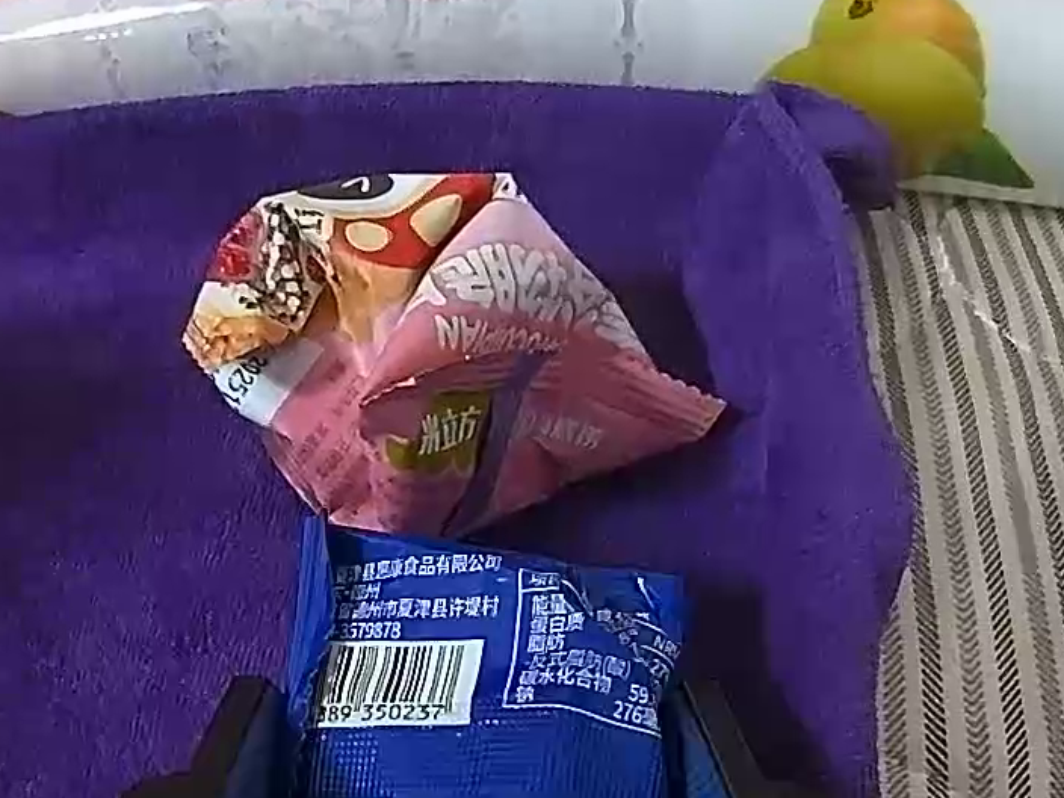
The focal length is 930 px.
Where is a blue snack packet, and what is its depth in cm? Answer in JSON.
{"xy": [476, 702], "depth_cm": 10.5}
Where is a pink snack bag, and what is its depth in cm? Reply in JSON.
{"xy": [426, 360], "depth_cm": 12.8}
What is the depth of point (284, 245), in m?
0.145
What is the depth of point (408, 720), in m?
0.105
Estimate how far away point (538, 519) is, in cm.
16.5
